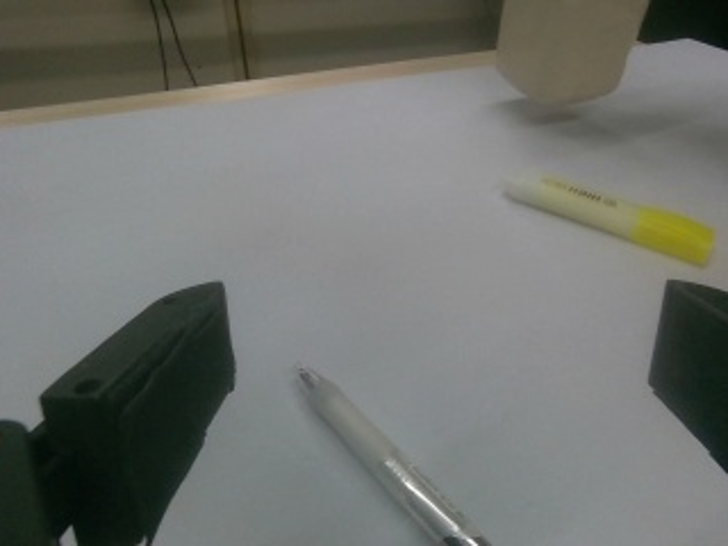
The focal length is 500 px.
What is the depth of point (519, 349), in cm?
21.8
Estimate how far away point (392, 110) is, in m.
0.407
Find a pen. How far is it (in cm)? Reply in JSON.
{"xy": [428, 515], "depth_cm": 15.9}
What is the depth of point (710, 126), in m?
0.414
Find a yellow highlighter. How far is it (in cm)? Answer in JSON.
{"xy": [656, 228], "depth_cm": 27.3}
